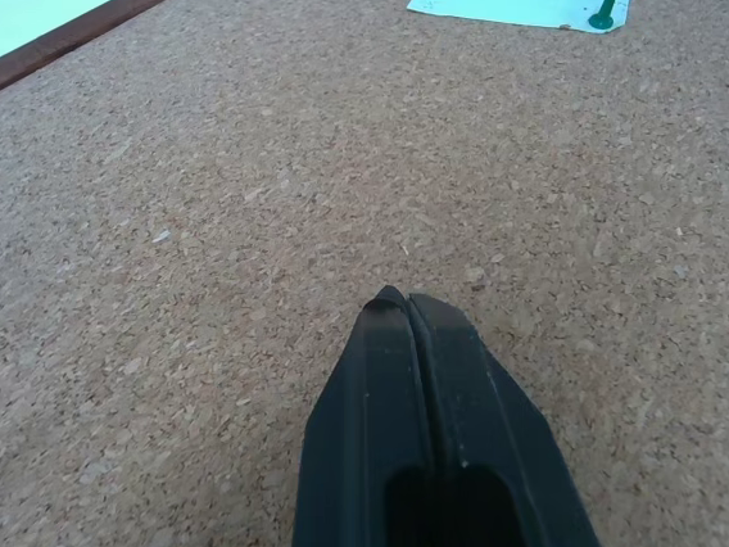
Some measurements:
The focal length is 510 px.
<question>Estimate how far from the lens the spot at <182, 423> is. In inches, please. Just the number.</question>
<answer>3.8</answer>
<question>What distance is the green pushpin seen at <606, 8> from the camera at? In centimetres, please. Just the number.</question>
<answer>16.5</answer>
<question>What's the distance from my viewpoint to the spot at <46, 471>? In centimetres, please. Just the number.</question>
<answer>9.3</answer>
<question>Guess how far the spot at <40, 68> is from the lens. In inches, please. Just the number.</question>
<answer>7.2</answer>
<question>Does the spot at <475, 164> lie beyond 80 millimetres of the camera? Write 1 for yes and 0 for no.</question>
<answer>1</answer>
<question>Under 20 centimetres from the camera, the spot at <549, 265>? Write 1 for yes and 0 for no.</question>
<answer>1</answer>
